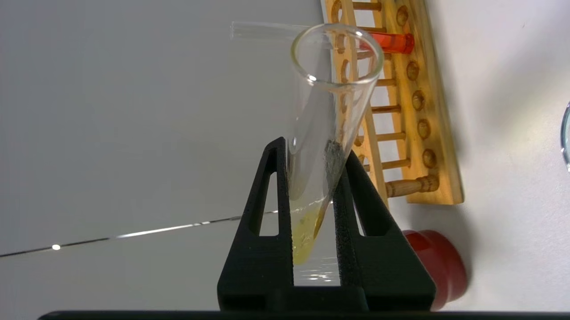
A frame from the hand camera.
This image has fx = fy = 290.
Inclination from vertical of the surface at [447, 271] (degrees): 2 deg
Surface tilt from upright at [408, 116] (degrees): 88 deg
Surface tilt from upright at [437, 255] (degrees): 3 deg
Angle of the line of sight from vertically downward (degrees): 74 deg
